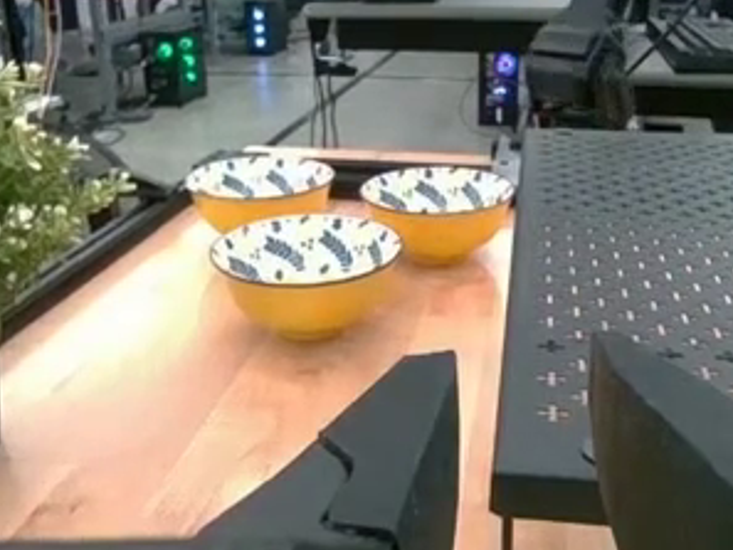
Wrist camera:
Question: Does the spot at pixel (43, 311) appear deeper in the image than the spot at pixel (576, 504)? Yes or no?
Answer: Yes

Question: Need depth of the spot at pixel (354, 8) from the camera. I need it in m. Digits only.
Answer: 1.080

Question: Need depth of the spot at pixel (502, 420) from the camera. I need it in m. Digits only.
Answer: 0.197

